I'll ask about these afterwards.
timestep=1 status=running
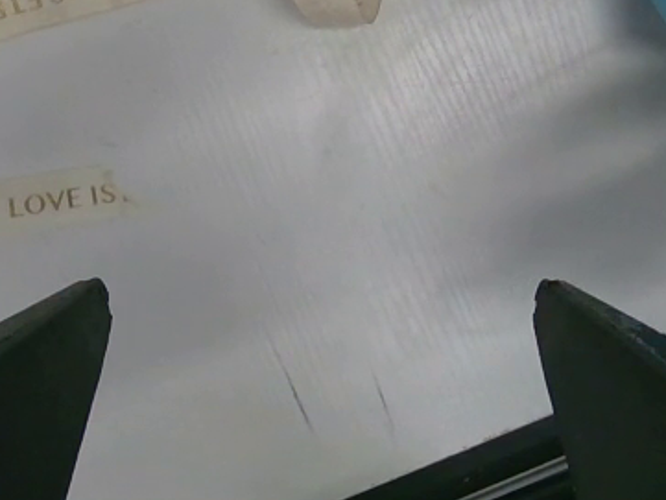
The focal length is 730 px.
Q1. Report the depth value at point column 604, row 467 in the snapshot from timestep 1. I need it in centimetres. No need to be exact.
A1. 12 cm

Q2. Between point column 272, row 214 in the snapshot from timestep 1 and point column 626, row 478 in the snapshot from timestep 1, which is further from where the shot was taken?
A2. point column 272, row 214 in the snapshot from timestep 1

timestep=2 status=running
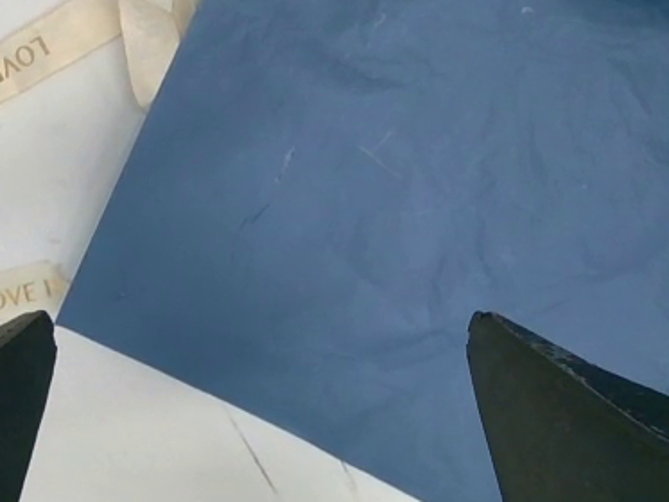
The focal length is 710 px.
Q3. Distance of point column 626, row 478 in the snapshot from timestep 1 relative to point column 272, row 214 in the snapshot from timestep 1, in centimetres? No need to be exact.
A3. 27 cm

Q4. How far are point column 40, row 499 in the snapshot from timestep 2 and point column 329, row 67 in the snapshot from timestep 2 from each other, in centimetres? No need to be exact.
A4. 28 cm

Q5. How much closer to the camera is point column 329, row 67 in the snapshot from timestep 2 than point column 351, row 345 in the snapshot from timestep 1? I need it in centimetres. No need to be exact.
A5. 6 cm

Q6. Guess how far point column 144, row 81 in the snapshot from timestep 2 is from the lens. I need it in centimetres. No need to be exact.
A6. 31 cm

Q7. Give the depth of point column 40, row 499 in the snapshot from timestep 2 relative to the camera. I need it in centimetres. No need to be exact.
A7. 37 cm

